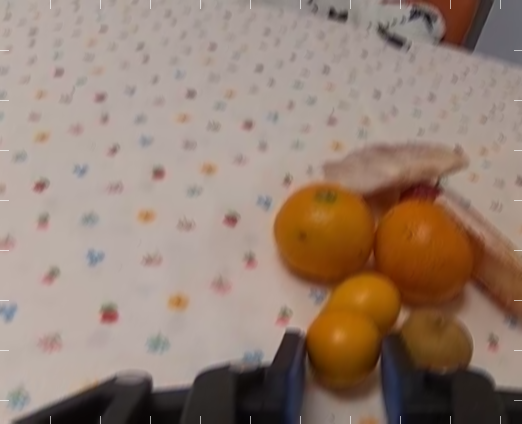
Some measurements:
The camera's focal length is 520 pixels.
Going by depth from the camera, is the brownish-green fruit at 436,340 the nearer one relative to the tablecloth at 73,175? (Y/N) Y.
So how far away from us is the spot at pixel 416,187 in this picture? 24.1 cm.
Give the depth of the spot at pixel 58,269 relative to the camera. 18.2 cm.
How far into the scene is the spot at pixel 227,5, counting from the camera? 47.0 cm.
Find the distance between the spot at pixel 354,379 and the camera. 14.4 cm.
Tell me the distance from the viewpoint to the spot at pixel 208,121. 28.5 cm.
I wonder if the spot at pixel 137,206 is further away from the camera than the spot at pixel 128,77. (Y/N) N.
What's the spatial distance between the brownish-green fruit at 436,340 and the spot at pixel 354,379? 3.5 cm.
